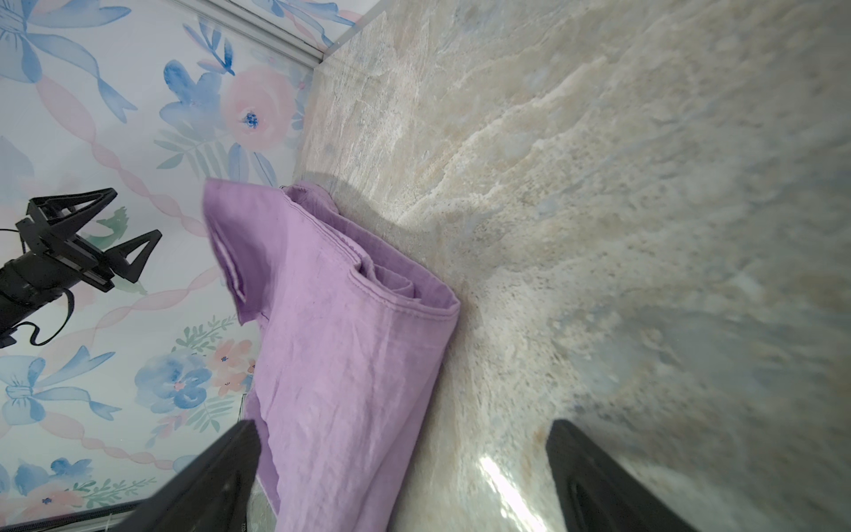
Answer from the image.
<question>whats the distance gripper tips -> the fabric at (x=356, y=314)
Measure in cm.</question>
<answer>7.0</answer>
